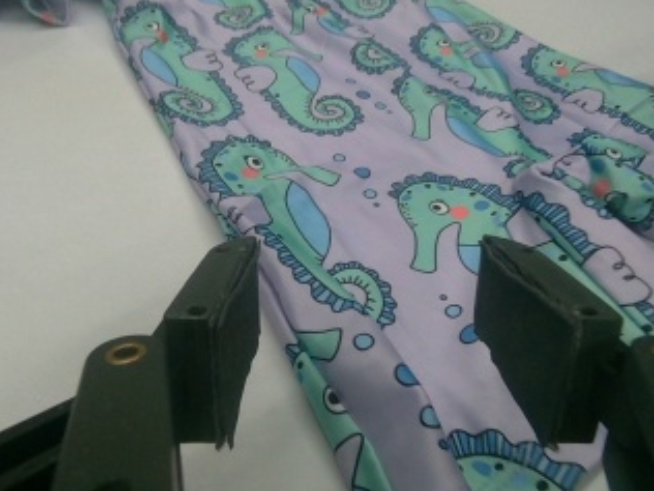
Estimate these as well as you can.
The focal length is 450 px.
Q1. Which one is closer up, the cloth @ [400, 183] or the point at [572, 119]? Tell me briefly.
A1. The cloth @ [400, 183] is in front.

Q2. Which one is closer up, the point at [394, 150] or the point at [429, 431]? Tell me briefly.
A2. The point at [429, 431] is in front.

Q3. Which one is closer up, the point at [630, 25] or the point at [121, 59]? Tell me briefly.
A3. The point at [121, 59] is in front.

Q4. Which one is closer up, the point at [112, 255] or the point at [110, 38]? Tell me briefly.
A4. The point at [112, 255] is in front.

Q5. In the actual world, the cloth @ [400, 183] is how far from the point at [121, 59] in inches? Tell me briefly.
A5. 7.4 inches or so.

